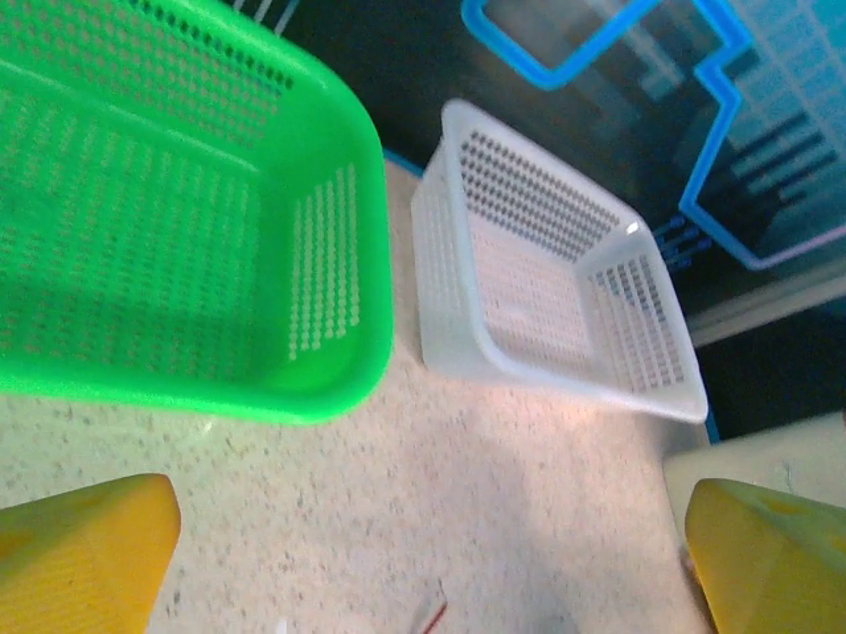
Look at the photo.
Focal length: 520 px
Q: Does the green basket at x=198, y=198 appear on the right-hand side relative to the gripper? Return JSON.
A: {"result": false}
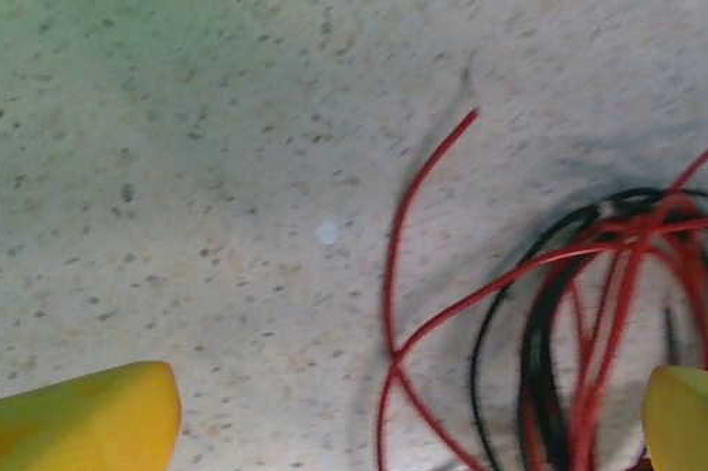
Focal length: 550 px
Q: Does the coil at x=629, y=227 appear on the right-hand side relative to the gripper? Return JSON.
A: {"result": true}
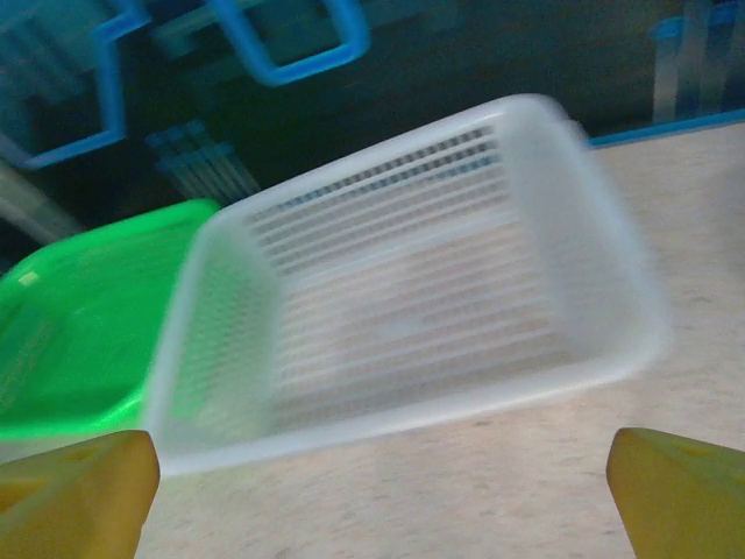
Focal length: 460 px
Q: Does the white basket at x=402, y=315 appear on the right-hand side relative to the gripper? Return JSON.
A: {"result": true}
